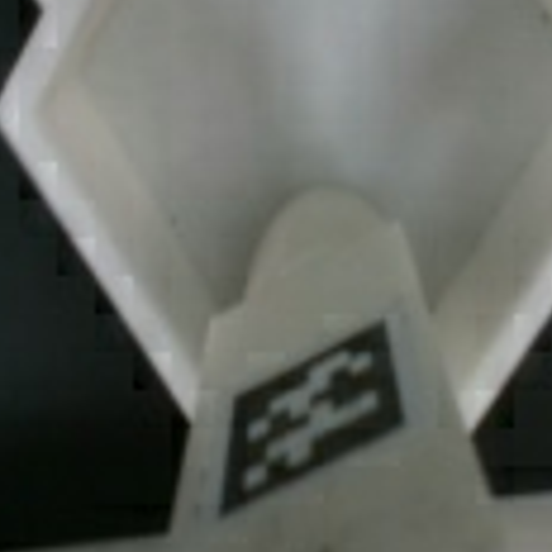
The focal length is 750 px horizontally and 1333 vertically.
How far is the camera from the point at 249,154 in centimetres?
13.6

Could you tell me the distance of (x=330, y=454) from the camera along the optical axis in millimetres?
75

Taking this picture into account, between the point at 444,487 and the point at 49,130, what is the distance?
0.240 ft

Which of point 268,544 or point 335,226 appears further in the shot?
point 335,226

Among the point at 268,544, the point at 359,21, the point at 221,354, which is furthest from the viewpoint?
the point at 359,21

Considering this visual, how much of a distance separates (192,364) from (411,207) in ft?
0.149

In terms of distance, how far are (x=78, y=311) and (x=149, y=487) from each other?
24mm

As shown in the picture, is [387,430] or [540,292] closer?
[387,430]

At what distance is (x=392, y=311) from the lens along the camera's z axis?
0.303ft

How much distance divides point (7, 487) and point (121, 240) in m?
0.053

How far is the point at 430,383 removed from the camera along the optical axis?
0.077 m

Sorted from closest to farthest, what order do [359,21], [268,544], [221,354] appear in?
1. [268,544]
2. [221,354]
3. [359,21]

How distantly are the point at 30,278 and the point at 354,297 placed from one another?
0.237 feet

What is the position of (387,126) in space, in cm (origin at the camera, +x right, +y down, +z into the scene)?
(2.0, -1.5, 13.5)

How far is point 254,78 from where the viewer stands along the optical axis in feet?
0.440

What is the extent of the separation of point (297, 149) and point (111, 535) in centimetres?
5.8

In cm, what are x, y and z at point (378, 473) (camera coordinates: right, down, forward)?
(0.9, 1.0, 6.9)

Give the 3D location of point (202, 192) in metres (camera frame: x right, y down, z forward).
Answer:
(-0.013, -0.008, 0.137)

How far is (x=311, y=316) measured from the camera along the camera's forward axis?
0.335 feet

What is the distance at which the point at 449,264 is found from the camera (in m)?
0.138

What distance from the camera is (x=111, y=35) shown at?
134 mm

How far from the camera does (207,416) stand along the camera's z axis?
94 millimetres

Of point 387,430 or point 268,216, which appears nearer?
point 387,430
